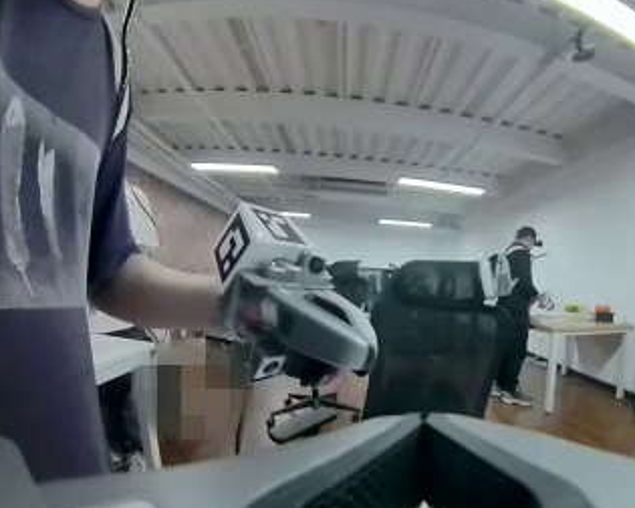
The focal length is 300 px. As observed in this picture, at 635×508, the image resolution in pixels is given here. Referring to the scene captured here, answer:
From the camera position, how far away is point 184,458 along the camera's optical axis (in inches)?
63.94

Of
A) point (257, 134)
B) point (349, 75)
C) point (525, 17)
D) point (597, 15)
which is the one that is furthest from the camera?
point (257, 134)

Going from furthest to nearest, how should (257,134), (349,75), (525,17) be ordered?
(257,134), (349,75), (525,17)

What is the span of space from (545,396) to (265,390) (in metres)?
2.50

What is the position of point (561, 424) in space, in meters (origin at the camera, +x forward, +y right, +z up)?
(1.543, 1.704, -1.305)

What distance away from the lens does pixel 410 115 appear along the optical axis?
305.3 cm

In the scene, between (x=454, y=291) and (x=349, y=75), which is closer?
(x=454, y=291)

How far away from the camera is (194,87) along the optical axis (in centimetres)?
336.4

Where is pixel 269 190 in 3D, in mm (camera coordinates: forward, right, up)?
(5600, -878, 1119)

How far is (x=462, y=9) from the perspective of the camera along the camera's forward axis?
138.3 centimetres

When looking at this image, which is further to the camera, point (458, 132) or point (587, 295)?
point (458, 132)

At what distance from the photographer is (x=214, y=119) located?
11.585 ft

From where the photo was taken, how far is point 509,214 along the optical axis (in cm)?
405.9

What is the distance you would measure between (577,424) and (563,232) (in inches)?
89.04

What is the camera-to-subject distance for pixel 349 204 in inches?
209.58

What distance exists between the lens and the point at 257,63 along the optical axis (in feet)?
9.30

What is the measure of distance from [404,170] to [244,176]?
8.925 ft

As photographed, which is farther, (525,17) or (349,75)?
(349,75)

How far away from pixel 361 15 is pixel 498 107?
1955 mm

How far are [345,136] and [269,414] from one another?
3379 mm

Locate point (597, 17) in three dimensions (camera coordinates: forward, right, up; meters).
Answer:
(0.785, 1.152, 1.155)

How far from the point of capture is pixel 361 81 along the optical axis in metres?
2.84

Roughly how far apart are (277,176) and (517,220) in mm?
4011
